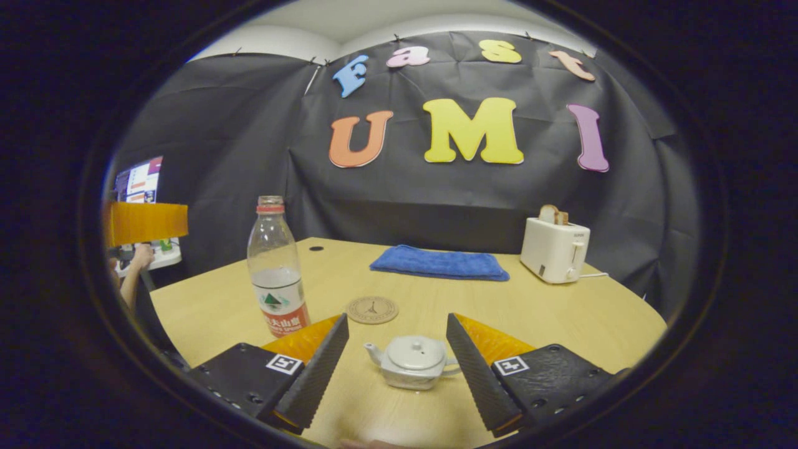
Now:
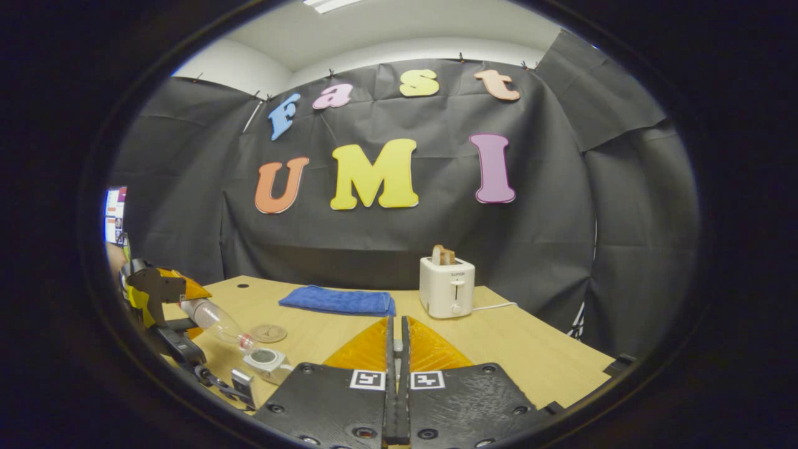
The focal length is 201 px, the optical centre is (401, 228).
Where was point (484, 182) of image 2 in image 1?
[584, 149]
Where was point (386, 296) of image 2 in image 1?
[492, 258]
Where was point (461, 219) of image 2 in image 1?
[565, 182]
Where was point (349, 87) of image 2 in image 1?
[424, 49]
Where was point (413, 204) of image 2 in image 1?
[519, 161]
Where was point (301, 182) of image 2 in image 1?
[386, 134]
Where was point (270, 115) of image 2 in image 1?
[335, 75]
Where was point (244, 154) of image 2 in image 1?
[310, 113]
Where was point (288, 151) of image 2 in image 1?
[365, 106]
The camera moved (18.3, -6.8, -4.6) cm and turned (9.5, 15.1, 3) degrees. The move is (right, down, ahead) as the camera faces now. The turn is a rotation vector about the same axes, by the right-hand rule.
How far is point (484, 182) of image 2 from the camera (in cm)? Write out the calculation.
In image 1: (584, 149)
Lens distortion: too large to triangulate
Depth ≈ 66.3 cm
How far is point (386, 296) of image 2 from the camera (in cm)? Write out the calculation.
In image 1: (492, 258)
Lens distortion: too large to triangulate
Depth ≈ 63.6 cm
